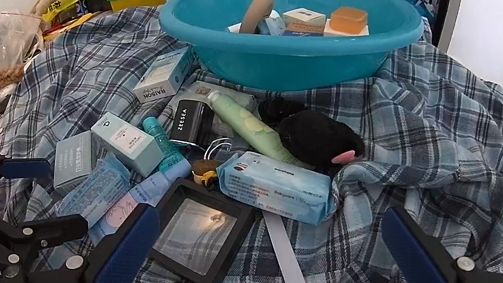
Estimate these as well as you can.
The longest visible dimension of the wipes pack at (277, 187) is 8cm.
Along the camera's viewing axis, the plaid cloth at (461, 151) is 16cm out.
